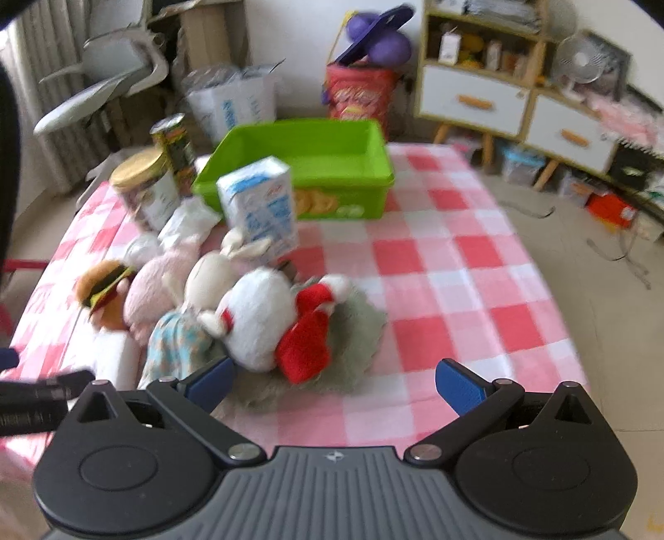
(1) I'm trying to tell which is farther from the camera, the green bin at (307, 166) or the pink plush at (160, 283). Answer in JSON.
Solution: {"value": "green bin"}
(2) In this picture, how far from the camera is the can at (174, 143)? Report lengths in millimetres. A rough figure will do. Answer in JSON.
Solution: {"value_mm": 369}
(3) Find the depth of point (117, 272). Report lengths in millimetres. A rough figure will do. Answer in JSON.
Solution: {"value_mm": 268}
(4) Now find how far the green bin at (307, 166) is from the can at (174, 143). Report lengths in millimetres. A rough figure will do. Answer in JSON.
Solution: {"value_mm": 218}
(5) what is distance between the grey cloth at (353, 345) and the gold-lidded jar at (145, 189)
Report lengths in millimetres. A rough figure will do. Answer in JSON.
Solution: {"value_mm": 316}
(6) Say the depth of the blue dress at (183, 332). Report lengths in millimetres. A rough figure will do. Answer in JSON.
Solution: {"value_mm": 214}
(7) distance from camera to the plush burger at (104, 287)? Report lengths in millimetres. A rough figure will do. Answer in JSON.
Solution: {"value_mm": 254}
